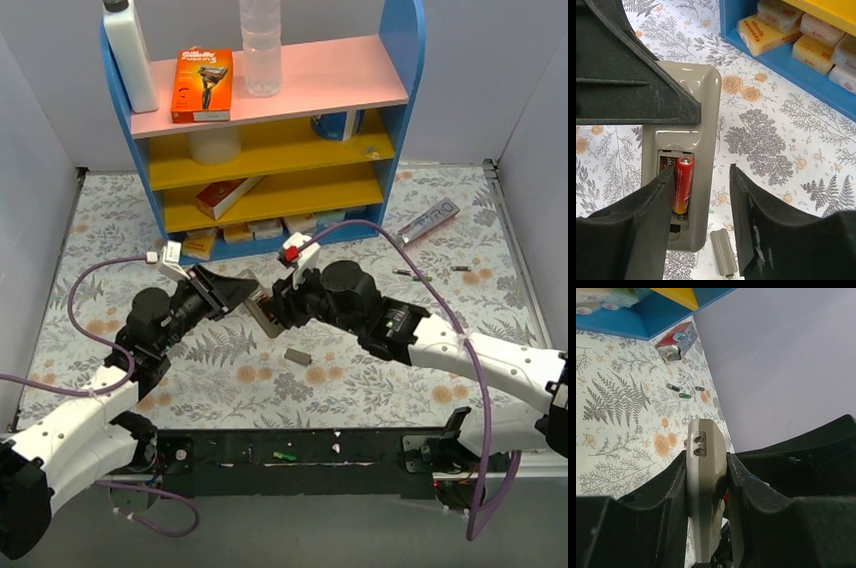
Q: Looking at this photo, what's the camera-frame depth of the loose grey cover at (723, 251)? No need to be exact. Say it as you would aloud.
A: Thirty-one centimetres.
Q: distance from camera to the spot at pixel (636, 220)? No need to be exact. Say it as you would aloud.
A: Seven centimetres.
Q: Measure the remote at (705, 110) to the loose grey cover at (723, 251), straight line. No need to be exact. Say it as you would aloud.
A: Twenty-four centimetres.
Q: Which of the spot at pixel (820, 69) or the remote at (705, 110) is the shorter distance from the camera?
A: The remote at (705, 110).
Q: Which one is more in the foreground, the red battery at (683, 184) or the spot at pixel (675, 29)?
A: The red battery at (683, 184).
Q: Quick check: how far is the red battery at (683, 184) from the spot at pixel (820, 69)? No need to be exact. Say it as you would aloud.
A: Thirty-four centimetres.
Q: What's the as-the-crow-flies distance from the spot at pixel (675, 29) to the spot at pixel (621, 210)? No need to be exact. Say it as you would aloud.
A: Forty-seven centimetres.
